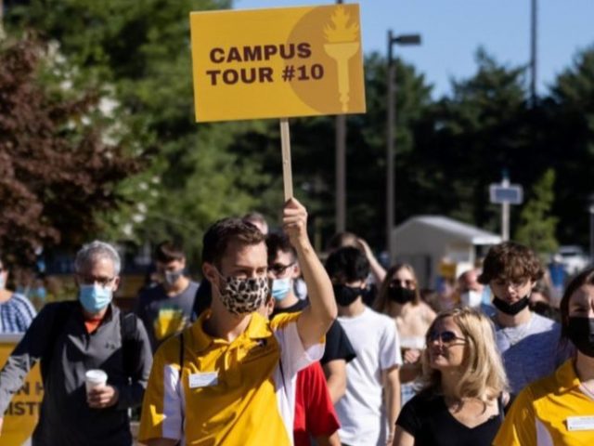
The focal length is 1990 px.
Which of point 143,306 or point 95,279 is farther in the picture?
point 143,306

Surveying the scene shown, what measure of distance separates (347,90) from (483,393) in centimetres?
138

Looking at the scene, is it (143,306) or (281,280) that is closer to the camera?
(281,280)

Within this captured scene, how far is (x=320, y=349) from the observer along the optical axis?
6.93 metres

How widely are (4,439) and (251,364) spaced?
6.73m

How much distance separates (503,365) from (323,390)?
1.76 metres

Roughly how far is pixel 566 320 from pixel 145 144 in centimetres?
3477

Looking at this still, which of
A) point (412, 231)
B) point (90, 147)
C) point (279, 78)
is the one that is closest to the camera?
point (279, 78)

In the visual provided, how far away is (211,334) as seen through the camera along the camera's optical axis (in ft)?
23.1

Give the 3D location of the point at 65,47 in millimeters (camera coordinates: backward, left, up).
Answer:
(-55190, 6438, 4864)

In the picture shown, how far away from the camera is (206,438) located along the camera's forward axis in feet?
22.3

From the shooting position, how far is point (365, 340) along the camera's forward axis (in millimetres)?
11912

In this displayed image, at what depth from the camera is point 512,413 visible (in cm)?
647

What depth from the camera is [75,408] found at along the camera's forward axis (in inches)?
390

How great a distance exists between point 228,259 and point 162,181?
52.7 m

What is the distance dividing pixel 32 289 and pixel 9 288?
33.0 inches

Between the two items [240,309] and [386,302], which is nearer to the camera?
[240,309]

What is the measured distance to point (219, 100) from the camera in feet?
25.3

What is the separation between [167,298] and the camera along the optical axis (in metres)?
15.6

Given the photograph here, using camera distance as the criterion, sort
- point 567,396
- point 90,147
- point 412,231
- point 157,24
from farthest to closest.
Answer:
point 412,231
point 157,24
point 90,147
point 567,396

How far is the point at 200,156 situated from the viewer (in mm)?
60463

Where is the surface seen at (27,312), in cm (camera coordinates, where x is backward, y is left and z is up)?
(-1426, 194, -64)

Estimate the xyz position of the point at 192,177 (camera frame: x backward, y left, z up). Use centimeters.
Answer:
(-6060, 319, 137)
